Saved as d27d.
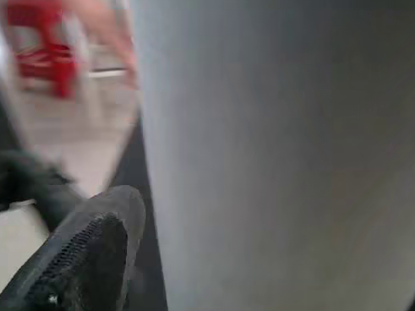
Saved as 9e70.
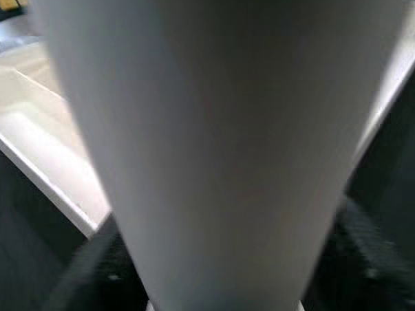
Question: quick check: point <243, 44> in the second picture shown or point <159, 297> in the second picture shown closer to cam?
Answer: point <243, 44> in the second picture shown

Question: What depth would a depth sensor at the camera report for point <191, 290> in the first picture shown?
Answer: 62 millimetres

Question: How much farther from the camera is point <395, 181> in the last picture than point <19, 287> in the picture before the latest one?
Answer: 145 millimetres

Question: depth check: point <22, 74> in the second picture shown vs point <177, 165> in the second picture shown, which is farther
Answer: point <22, 74> in the second picture shown

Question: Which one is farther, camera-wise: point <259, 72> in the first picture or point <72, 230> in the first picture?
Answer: point <72, 230> in the first picture

